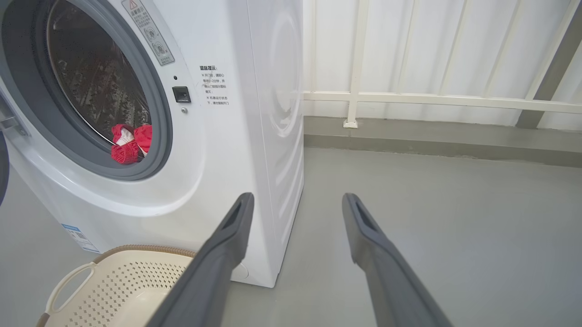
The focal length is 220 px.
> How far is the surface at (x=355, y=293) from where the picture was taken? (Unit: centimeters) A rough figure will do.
roughly 50 cm
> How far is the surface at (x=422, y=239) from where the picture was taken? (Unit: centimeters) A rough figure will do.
roughly 62 cm
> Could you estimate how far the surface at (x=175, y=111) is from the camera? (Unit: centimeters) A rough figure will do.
roughly 32 cm
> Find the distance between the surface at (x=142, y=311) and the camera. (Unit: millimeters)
roughly 485 mm
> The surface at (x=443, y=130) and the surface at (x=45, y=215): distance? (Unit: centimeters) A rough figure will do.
roughly 167 cm
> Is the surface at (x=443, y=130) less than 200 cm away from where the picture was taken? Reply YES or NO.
YES
